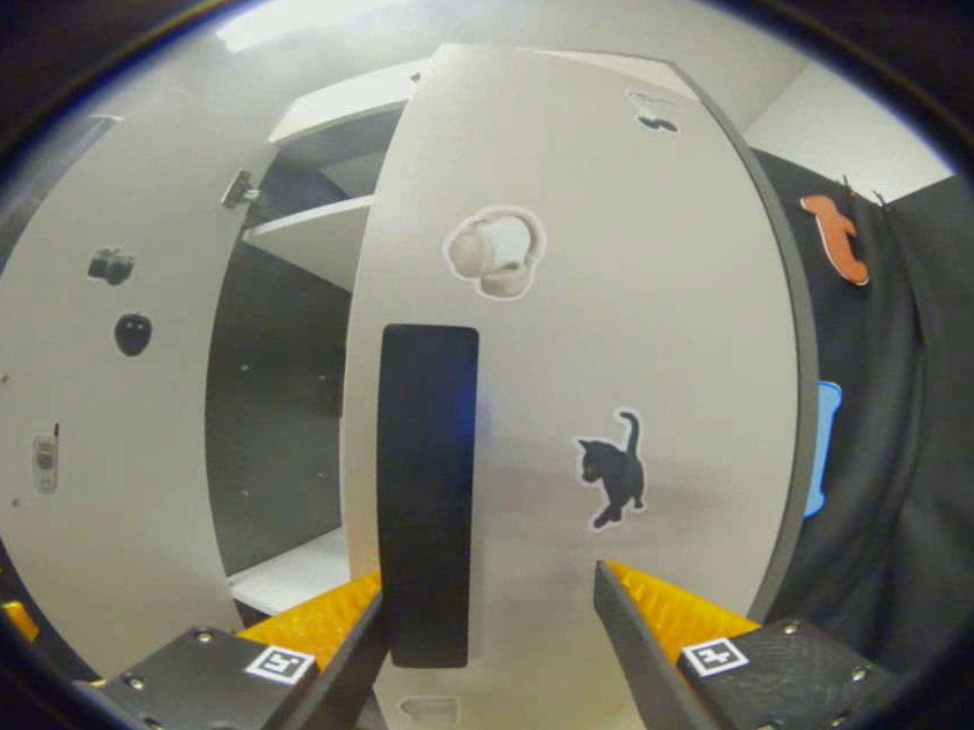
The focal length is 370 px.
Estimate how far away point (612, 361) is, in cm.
15.9
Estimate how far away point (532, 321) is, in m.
0.156
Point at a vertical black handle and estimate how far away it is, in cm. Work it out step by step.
Location: (426, 490)
Edges: (378, 494), (472, 498)
Apparent size = sqrt((472 - 378)**2 + (498 - 494)**2) = 94 px
Actual size ~ 3.2 cm
Depth = focal length * actual size / apparent size = 370 * 3.2 / 94 = 12.6 cm
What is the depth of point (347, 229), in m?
0.333
